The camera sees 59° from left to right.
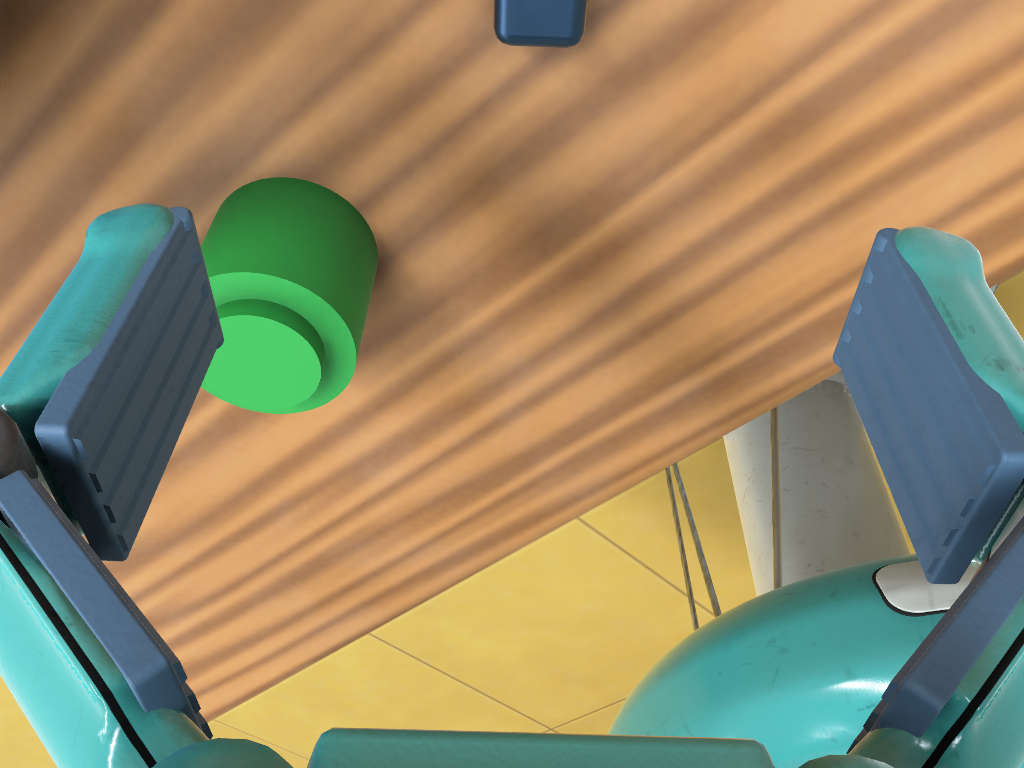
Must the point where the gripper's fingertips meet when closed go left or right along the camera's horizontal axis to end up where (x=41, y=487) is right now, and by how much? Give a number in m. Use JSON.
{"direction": "left", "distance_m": 0.051}

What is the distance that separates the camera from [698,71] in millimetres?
281

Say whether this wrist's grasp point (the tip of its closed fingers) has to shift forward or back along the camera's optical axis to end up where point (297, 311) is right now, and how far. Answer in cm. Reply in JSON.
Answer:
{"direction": "forward", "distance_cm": 14.4}

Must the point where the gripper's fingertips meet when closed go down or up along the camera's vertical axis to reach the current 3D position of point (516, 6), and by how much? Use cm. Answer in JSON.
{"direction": "up", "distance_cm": 8.8}

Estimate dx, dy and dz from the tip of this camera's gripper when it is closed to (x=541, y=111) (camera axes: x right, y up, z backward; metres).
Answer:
(0.007, 0.073, -0.155)

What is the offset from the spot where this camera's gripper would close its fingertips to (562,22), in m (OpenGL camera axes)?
(0.011, 0.085, -0.114)

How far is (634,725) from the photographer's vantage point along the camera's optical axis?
1.867ft

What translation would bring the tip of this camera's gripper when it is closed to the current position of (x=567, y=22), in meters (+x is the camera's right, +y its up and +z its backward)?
(0.012, 0.085, -0.114)

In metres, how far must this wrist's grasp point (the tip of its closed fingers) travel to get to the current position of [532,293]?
0.207

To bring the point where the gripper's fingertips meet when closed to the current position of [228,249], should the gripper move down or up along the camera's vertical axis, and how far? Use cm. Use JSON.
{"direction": "up", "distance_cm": 2.6}

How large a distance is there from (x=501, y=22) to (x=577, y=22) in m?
0.021

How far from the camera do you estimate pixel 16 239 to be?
12.96 inches

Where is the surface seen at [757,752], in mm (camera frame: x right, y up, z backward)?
(17, -25, -62)

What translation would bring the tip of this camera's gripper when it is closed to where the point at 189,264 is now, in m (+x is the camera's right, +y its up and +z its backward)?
(-0.049, 0.002, 0.008)

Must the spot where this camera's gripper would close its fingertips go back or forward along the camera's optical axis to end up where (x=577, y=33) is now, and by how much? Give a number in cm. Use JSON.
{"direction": "forward", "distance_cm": 11.7}

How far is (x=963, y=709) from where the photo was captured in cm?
7.6

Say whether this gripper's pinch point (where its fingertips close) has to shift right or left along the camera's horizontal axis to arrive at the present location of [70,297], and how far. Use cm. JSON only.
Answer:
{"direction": "left", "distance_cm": 5.7}

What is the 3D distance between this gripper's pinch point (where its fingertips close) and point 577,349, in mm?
226
